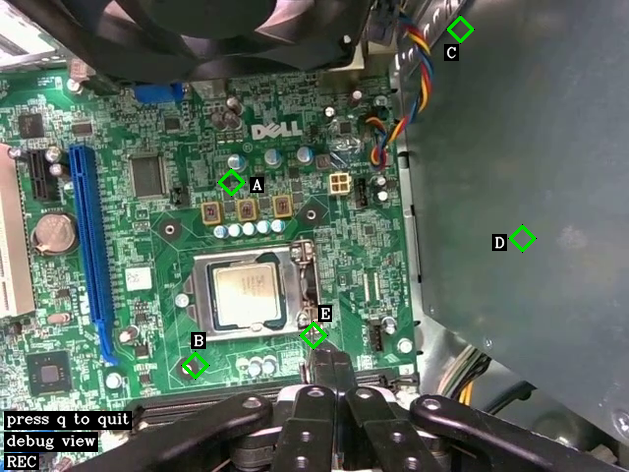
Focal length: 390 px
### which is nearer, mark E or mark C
mark C

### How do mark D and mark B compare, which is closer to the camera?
mark D

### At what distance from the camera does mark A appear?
approx. 20.5 cm

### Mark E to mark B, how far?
approx. 6.5 cm

